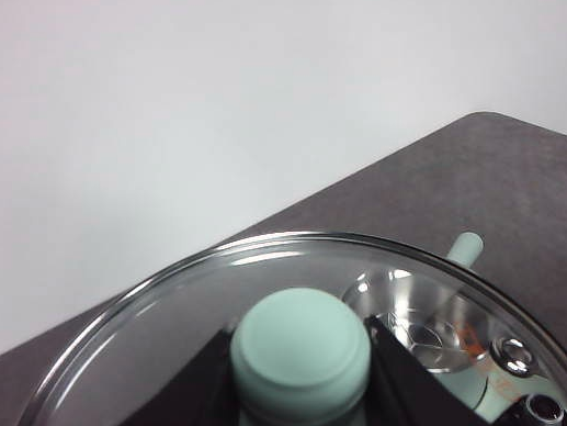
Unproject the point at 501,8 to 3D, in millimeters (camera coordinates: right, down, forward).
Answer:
(453, -425, 1028)

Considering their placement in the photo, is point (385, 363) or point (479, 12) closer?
point (385, 363)

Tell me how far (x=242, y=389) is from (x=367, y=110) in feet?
2.876

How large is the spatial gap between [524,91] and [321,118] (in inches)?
25.29

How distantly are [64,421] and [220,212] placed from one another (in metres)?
0.687

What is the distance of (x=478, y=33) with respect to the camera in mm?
1019

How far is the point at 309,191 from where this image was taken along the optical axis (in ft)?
3.042

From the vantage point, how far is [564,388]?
135mm

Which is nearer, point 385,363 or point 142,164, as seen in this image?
point 385,363

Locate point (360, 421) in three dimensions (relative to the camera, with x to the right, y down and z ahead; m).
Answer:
(0.016, 0.044, 0.105)

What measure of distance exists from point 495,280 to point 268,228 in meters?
0.373

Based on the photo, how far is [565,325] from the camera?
0.624 m

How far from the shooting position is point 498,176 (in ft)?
2.974

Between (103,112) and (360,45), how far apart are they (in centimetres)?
44.3

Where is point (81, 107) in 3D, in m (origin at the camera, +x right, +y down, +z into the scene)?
(-0.248, -0.131, 0.627)

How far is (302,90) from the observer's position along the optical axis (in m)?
0.818

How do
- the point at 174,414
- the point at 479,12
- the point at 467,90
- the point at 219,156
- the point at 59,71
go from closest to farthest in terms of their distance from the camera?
the point at 174,414 → the point at 59,71 → the point at 219,156 → the point at 479,12 → the point at 467,90

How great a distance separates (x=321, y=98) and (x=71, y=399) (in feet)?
2.485

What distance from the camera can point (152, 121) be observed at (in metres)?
0.689

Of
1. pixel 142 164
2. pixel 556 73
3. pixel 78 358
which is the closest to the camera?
pixel 78 358

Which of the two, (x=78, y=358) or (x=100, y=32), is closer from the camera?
(x=78, y=358)

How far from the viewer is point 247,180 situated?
83.0cm

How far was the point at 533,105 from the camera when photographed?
126.2 cm
